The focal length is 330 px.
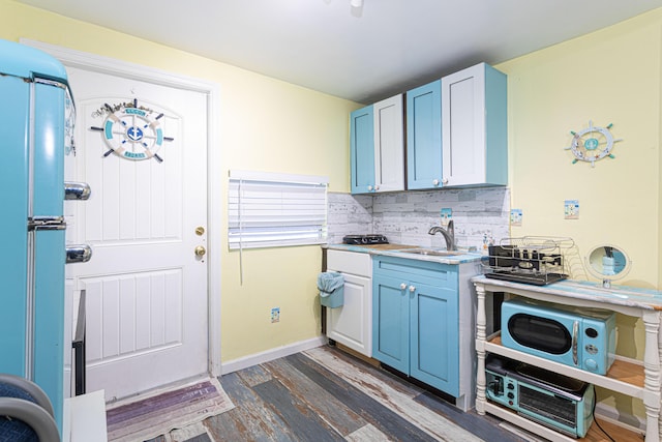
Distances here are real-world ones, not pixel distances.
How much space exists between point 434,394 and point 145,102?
2695mm

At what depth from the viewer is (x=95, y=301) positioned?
2027mm

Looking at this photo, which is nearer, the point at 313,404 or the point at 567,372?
the point at 567,372

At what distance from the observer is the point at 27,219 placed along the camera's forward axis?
0.70m

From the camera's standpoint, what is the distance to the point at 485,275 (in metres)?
2.03

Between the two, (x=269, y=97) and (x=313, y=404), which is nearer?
(x=313, y=404)

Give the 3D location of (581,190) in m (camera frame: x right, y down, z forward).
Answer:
(1.55, -0.19, 2.05)

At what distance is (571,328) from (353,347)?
1516 millimetres

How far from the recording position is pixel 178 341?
232 centimetres

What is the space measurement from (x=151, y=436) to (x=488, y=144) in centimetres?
264

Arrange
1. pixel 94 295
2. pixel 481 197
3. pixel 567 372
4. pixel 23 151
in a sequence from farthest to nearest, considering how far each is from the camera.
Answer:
1. pixel 481 197
2. pixel 94 295
3. pixel 567 372
4. pixel 23 151

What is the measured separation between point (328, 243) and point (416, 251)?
83 cm

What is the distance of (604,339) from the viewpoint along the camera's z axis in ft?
5.19

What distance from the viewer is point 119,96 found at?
2094 millimetres

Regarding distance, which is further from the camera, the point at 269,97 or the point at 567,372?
the point at 269,97

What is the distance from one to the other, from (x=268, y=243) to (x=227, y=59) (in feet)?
4.59

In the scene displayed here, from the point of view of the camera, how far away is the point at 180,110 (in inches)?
91.2

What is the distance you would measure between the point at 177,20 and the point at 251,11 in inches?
17.9

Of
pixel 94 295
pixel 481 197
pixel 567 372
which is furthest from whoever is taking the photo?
pixel 481 197

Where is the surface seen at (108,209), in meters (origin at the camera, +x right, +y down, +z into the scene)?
(-1.39, -0.07, 2.07)

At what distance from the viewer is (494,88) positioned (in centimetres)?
226

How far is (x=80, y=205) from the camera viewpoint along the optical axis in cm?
197

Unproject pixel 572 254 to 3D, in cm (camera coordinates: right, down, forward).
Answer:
(152, 21, 209)
